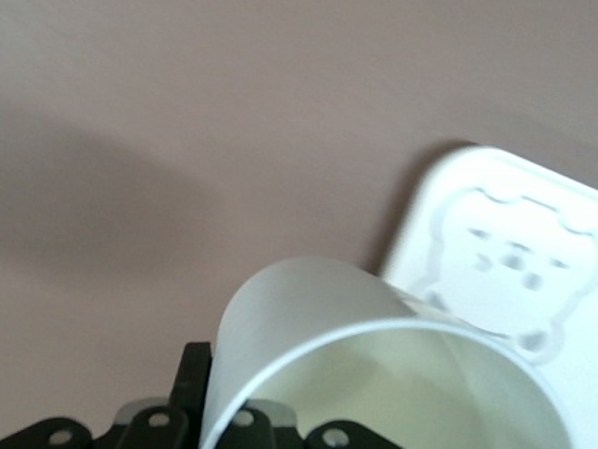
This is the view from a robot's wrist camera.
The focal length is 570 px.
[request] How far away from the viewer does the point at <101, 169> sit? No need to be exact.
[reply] 267 mm.
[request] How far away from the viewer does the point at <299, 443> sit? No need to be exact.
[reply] 125 mm.
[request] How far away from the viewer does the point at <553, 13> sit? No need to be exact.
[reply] 293 mm.
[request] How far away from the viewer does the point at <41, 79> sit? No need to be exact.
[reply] 252 mm.
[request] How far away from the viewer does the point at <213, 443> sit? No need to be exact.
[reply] 115 mm.
